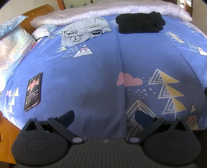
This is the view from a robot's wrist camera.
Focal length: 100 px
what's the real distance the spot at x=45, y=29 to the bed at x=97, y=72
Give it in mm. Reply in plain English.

Straight line: 885 mm.

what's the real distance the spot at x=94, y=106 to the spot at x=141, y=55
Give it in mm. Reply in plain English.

Straight line: 221 mm.

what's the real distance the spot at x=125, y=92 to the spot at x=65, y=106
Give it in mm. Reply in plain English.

Straight line: 148 mm.

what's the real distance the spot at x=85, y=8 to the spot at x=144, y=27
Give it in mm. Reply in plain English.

Straight line: 984 mm.

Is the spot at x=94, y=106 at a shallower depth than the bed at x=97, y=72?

yes

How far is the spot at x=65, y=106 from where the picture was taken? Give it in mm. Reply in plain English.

Depth: 218 mm.

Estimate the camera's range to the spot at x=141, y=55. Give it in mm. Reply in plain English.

It's about 286 mm away.

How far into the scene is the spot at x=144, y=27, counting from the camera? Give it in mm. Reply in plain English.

The depth is 360 mm.

